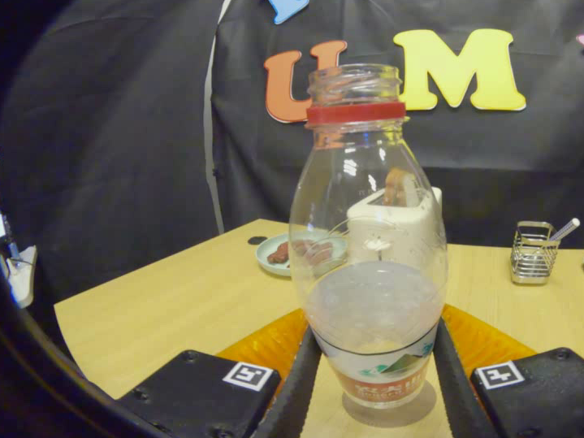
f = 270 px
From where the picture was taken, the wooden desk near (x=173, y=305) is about 0.455 meters away.
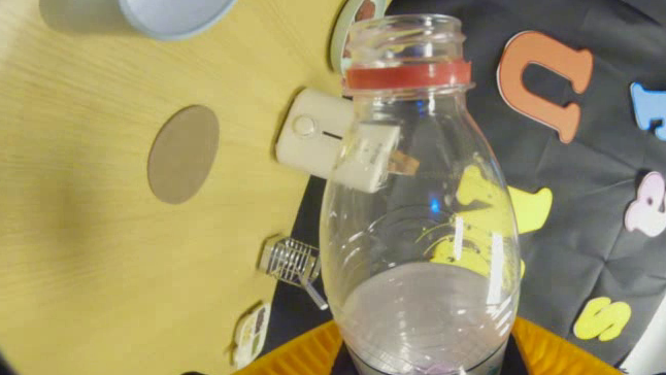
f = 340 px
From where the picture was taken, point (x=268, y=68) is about 0.390 meters away.
